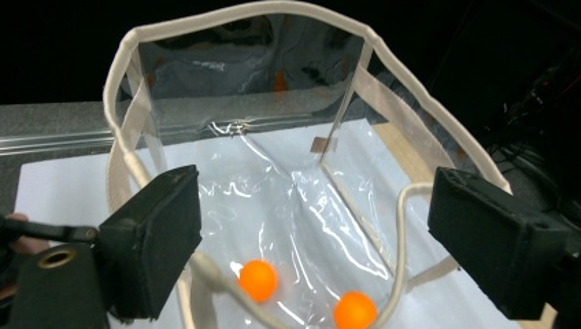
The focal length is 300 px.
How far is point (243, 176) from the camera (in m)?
0.397
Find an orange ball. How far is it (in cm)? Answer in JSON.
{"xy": [355, 311], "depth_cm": 26.6}
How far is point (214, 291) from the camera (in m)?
0.113
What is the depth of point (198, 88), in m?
0.303
